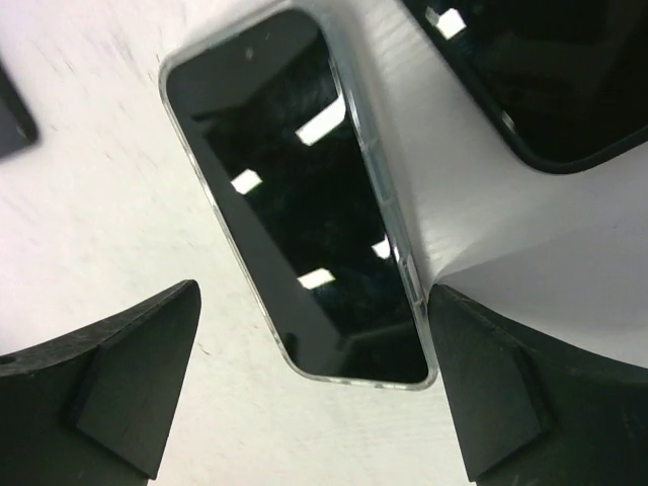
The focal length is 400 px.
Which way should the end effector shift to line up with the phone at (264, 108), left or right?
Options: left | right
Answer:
left
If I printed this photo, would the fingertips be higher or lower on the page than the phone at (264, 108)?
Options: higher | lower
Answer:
lower
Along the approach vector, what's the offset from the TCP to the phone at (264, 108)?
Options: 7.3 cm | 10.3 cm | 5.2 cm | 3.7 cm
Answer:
3.7 cm
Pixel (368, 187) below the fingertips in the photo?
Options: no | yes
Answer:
no
